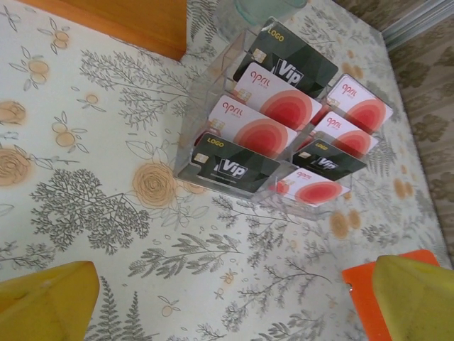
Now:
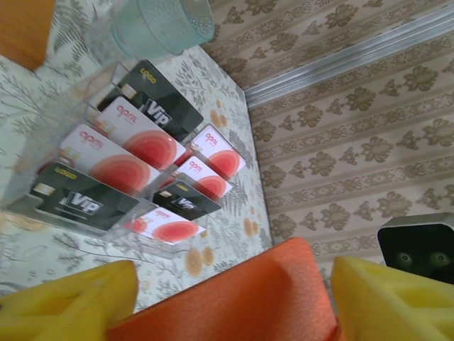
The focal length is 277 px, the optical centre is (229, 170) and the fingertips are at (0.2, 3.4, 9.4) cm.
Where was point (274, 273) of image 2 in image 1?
out of view
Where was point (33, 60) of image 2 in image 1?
[178, 51]
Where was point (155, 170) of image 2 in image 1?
[292, 131]
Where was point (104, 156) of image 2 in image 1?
[245, 123]
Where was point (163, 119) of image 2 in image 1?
[295, 78]
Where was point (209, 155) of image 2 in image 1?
[348, 108]
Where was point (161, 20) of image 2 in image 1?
out of view
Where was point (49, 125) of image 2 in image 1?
[196, 104]
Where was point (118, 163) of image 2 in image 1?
[257, 128]
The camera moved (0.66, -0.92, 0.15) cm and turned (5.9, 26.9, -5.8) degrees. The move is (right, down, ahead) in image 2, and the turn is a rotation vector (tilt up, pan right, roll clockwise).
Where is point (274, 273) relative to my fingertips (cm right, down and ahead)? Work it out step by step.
Same point in image 1: out of view, so can't triangulate
Depth by eye ≈ 9.2 cm
Right of the camera = (x − centre x) × depth / focal length = (274 − 229) × 9.2 / 277 = 1.5 cm
Down from the camera = (y − centre y) × depth / focal length = (273 − 170) × 9.2 / 277 = 3.4 cm
Offset = (right, down, depth) − fingertips = (1.5, 3.4, 9.2) − (0.2, 3.4, 9.4) = (1.3, 0.0, -0.2) cm
Between the fingers? yes
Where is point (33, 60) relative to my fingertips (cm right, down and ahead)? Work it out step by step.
Same point in image 1: (178, 51)
Lens distortion: small
Without the rotation = (178, 51) rotated by (-5.9, -26.9, 5.8) degrees = (39, 50)
Disparity in y = 50 − 60 = -10 px
Pixels from centre = 50 − 170 = -120 px
Depth = (focal length × move down − pixels from centre × move ahead) / disparity = (277 × (-0.92) − (-120) × 0.15) / (-10) = (-254.84 − (-18)) / (-10) = -236.84 / (-10) = 23.7 cm
Right of the camera ≈ -17.0 cm
Down from the camera ≈ -9.5 cm
Offset = (right, down, depth) − fingertips = (-17.0, -9.5, 23.7) − (0.2, 3.4, 9.4) = (-17.2, -12.9, 14.3) cm
Between the fingers? no
